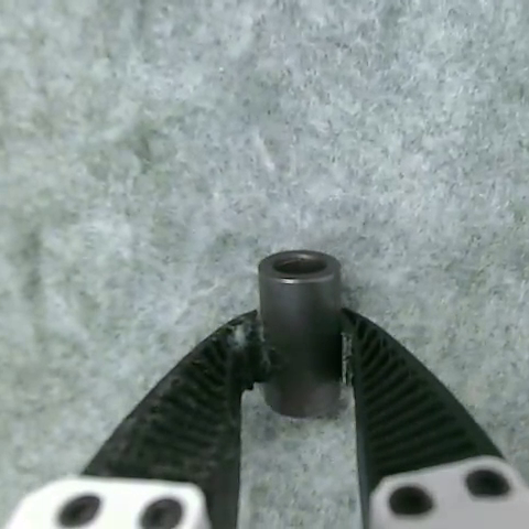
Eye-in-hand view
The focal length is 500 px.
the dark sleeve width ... 1.8 cm.
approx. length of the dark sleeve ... 3.9 cm.
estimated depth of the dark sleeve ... 10.8 cm.
